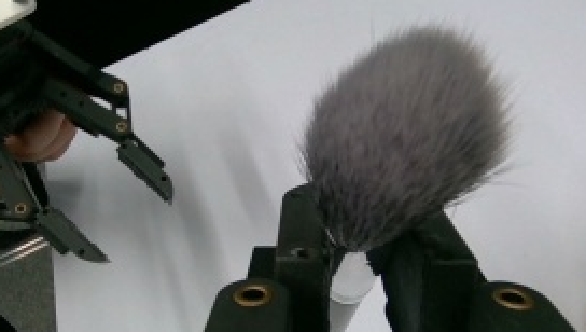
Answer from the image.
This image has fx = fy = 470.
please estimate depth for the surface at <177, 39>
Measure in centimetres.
53.2
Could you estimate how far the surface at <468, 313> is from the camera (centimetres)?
7.3
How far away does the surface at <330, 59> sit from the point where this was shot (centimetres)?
44.0
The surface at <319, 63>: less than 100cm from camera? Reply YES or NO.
YES
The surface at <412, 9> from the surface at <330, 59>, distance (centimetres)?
9.6
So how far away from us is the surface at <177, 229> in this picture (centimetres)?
36.2
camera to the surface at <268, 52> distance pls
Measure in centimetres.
47.2
